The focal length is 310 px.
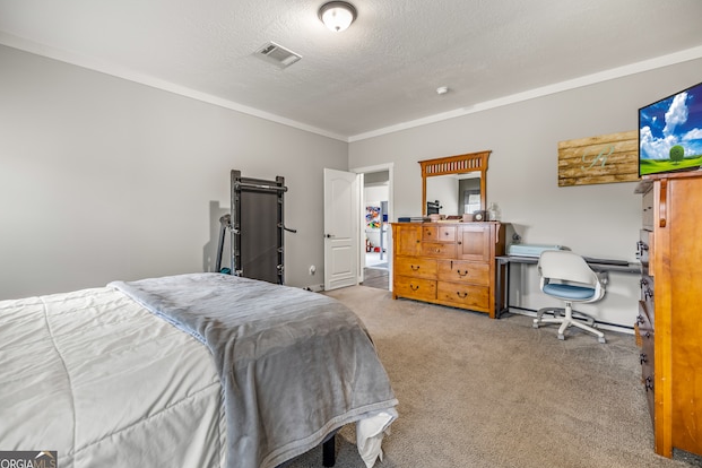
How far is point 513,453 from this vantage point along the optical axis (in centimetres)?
150

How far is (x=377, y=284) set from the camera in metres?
5.57

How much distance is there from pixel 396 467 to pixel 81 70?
3918mm

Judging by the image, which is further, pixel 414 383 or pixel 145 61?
pixel 145 61

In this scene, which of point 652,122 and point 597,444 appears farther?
point 652,122

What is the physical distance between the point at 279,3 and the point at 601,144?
3.34 meters

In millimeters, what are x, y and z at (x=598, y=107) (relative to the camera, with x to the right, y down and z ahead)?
(2579, -1314, 3223)

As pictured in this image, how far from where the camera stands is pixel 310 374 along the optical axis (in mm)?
1157

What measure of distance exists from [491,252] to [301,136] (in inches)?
125

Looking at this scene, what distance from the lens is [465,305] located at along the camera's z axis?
3.74 m

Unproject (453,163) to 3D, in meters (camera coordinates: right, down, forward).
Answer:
(1.43, -0.98, 4.28)

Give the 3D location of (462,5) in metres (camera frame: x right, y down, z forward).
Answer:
(0.78, -1.59, 2.13)

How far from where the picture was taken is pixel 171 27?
2.36 metres

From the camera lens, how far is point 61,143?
2650mm

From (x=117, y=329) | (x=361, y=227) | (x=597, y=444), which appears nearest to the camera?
(x=117, y=329)

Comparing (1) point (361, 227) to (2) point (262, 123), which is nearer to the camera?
(2) point (262, 123)

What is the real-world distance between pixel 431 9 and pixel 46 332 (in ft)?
9.19

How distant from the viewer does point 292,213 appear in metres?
4.58

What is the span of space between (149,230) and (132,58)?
1625 millimetres

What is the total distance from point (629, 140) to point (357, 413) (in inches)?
144

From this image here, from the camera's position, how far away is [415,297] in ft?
13.8

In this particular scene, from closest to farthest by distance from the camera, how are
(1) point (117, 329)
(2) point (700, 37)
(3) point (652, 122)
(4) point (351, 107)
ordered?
(1) point (117, 329) < (3) point (652, 122) < (2) point (700, 37) < (4) point (351, 107)

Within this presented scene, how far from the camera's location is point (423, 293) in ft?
13.6
